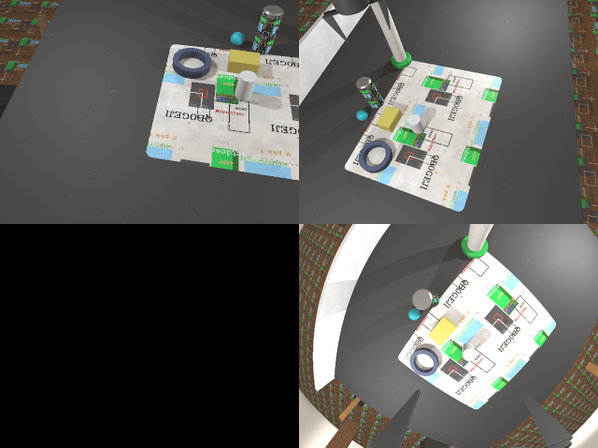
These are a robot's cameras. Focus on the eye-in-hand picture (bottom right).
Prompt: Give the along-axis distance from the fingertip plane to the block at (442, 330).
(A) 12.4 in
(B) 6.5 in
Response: A

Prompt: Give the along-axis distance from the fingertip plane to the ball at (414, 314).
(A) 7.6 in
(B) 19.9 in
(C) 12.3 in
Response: C

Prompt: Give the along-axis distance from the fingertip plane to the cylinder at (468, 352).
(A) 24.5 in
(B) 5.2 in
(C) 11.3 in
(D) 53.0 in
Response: C

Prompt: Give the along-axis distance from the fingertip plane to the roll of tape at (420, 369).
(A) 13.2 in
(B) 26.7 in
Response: A

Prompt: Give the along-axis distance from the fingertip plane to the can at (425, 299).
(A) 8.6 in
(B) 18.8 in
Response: A

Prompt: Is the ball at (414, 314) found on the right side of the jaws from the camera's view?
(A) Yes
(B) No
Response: B

